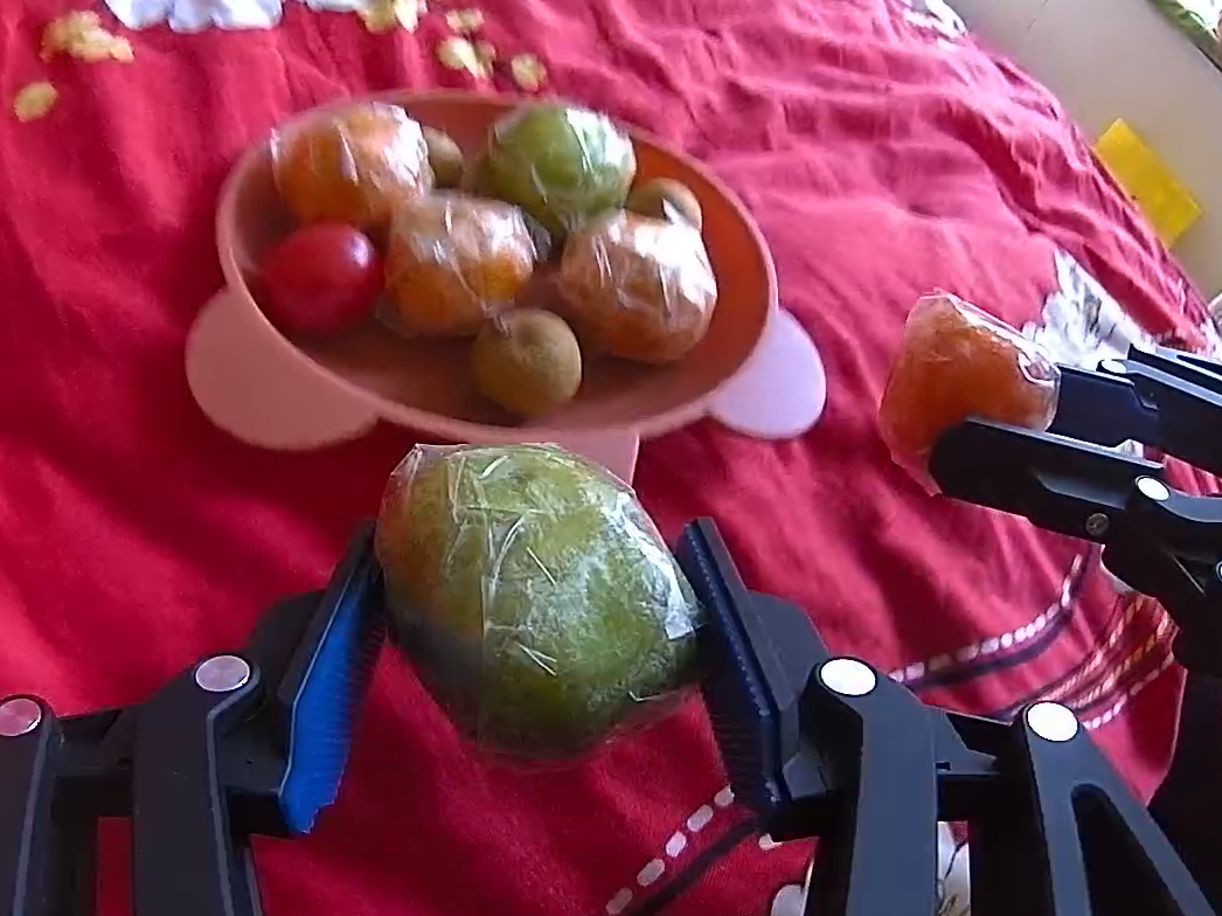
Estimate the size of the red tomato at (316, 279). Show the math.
Real span: about 3.1 cm
Edge pixels: (258, 279), (382, 279)
Span in the image = 382 - 258 = 124 px
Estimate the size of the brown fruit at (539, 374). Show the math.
Real span: about 2.6 cm
Edge pixels: (490, 325), (567, 401)
Span in the image = sqrt((567 - 490)^2 + (401 - 325)^2) = 108 px
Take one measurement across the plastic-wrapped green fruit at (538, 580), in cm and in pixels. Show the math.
Real span: about 4.0 cm
Edge pixels: (411, 657), (646, 516)
Span in the image = sqrt((646 - 411)^2 + (657 - 516)^2) = 274 px
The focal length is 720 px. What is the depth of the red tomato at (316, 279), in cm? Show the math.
Depth = focal length * real span / span in the image = 720 * 3.1 / 124 = 18.0 cm
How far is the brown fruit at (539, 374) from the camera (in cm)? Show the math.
Depth = focal length * real span / span in the image = 720 * 2.6 / 108 = 17.3 cm
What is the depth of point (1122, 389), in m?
0.136
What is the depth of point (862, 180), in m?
0.288
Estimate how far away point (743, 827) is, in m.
0.133
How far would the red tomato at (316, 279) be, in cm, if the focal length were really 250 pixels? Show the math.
Depth = focal length * real span / span in the image = 250 * 3.1 / 124 = 6.2 cm
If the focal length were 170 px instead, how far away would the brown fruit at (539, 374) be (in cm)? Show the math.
Depth = focal length * real span / span in the image = 170 * 2.6 / 108 = 4.1 cm
